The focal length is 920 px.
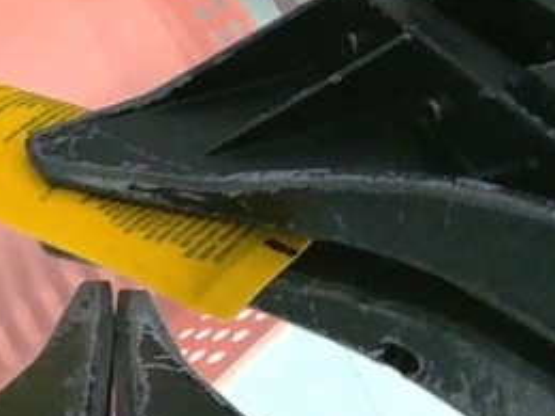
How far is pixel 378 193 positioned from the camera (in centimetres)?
16.1

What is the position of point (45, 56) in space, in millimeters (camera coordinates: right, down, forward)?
(-112, -73, 431)

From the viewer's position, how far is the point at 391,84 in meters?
0.187

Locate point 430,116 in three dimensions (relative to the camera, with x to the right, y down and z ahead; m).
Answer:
(0.028, -0.017, 0.179)

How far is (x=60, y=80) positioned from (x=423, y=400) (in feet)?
0.870

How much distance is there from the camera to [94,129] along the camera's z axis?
0.614 ft

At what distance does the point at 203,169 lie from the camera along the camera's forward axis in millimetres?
176

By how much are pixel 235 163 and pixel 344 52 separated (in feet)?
0.135

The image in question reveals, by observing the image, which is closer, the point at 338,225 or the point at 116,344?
the point at 116,344

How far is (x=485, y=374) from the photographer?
16.8 cm

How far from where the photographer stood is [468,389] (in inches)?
6.80

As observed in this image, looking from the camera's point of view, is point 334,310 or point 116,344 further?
point 334,310

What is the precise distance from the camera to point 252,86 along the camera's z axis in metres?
0.198

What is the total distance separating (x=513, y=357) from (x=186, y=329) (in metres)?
0.257

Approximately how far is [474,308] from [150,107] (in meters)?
0.076

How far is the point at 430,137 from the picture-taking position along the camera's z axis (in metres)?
0.179

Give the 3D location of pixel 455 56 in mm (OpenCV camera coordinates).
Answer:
(32, -28, 176)

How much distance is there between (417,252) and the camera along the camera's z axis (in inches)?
6.43

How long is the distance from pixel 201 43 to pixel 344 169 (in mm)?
309
